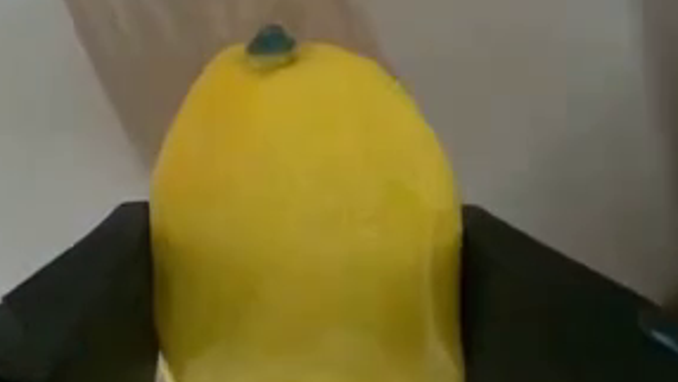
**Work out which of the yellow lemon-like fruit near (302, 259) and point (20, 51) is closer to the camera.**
The yellow lemon-like fruit near (302, 259).

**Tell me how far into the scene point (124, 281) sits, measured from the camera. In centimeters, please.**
8.1 centimeters.

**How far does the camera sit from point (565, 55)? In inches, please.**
5.4 inches.

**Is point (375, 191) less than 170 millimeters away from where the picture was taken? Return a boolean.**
True

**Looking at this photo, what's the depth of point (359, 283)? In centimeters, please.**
9.4 centimeters.

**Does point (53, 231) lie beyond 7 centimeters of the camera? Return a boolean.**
True

